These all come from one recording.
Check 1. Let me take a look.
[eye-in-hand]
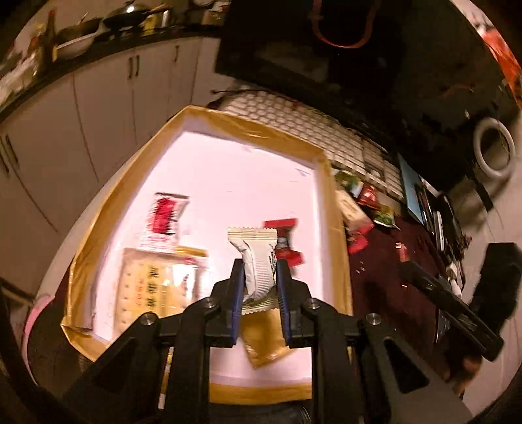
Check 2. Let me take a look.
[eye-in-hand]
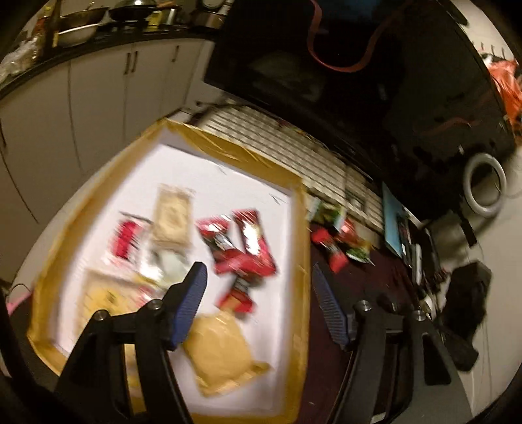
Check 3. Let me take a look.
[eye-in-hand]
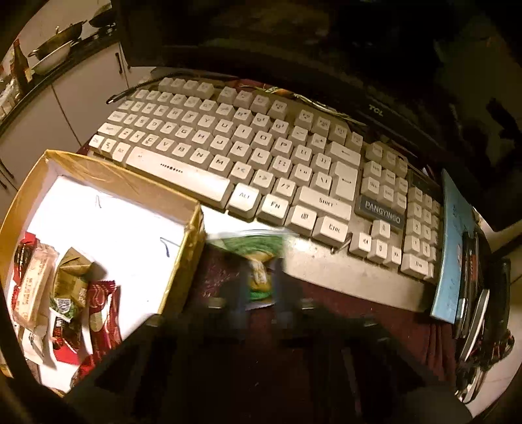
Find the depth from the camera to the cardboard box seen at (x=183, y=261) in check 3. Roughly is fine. roughly 106 mm
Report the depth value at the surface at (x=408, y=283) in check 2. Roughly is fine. roughly 320 mm
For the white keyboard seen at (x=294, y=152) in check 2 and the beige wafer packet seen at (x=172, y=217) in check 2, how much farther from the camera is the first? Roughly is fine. roughly 158 mm
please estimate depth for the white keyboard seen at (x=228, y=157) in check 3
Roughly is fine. roughly 160 mm
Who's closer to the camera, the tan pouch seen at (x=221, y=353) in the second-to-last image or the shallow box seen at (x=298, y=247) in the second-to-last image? the tan pouch
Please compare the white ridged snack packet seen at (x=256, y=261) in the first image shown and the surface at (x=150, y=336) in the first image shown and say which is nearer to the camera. the surface at (x=150, y=336) in the first image shown
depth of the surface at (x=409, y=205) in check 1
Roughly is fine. roughly 315 mm
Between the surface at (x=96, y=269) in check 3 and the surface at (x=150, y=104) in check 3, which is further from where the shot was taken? the surface at (x=150, y=104) in check 3
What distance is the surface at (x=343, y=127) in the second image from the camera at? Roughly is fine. roughly 354 mm
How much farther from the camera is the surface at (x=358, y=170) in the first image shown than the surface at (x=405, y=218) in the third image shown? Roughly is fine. 168 mm
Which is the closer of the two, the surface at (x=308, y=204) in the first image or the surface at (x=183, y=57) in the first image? the surface at (x=308, y=204) in the first image
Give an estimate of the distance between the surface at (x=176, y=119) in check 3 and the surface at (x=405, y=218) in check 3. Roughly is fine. roughly 244 mm
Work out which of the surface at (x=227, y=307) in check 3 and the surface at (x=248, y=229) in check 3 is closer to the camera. the surface at (x=227, y=307) in check 3
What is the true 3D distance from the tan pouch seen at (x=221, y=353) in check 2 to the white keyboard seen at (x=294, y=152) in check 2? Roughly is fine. roughly 318 mm
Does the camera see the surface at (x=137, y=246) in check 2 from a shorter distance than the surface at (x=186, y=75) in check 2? yes
